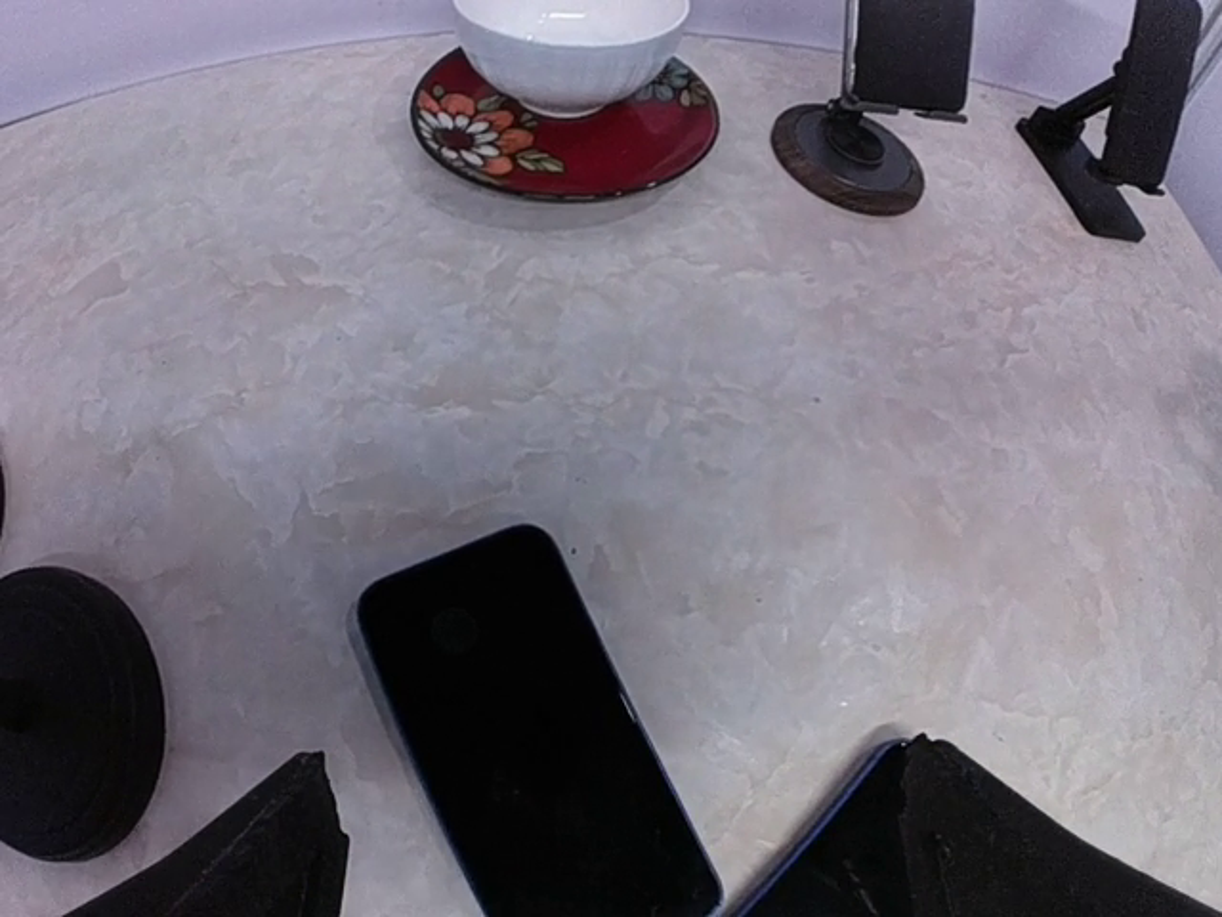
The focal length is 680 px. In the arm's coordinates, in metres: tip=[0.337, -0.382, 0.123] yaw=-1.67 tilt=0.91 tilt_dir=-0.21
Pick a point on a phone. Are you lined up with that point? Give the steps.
Phone: at (548, 791)
Spot straight below the gripper: (571, 778)
Error right in the picture: about -0.008 m
Error up in the picture: about -0.005 m
Picture right, in the arm's axes = (cos(yaw), sin(yaw)) = (cos(-1.67), sin(-1.67)) = (-0.099, -0.995)
Picture up, in the arm's axes = (-sin(yaw), cos(yaw)) = (0.995, -0.099)
Move = error right * picture right + error up * picture up = -0.008 * (-0.099, -0.995) + (-0.005) * (0.995, -0.099) = (-0.004, 0.008) m
Goal = tip + move = (0.337, -0.382) + (-0.004, 0.008) = (0.333, -0.374) m
Distance to move = sqrt((-0.004)^2 + 0.008^2) = 0.009 m
Lined up (within 0.02 m)? 0.009 < 0.02, so yes
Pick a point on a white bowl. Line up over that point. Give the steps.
White bowl: at (566, 58)
Spot straight below the gripper: (571, 778)
Error right in the picture: about -0.012 m
Error up in the picture: about 0.271 m
Picture right, in the arm's axes = (cos(yaw), sin(yaw)) = (cos(-1.67), sin(-1.67)) = (-0.099, -0.995)
Picture up, in the arm's axes = (-sin(yaw), cos(yaw)) = (0.995, -0.099)
Move = error right * picture right + error up * picture up = -0.012 * (-0.099, -0.995) + 0.271 * (0.995, -0.099) = (0.271, -0.015) m
Goal = tip + move = (0.337, -0.382) + (0.271, -0.015) = (0.608, -0.397) m
Distance to move = sqrt(0.271^2 + (-0.015)^2) = 0.271 m
Already lined up (within 0.02 m)? 0.271 >= 0.02, so no
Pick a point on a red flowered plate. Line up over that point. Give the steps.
Red flowered plate: at (621, 151)
Spot straight below the gripper: (571, 778)
Error right in the picture: about 0.020 m
Error up in the picture: about 0.279 m
Picture right, in the arm's axes = (cos(yaw), sin(yaw)) = (cos(-1.67), sin(-1.67)) = (-0.099, -0.995)
Picture up, in the arm's axes = (-sin(yaw), cos(yaw)) = (0.995, -0.099)
Move = error right * picture right + error up * picture up = 0.020 * (-0.099, -0.995) + 0.279 * (0.995, -0.099) = (0.276, -0.048) m
Goal = tip + move = (0.337, -0.382) + (0.276, -0.048) = (0.613, -0.430) m
Distance to move = sqrt(0.276^2 + (-0.048)^2) = 0.280 m
Already lined up (within 0.02 m)? 0.280 >= 0.02, so no
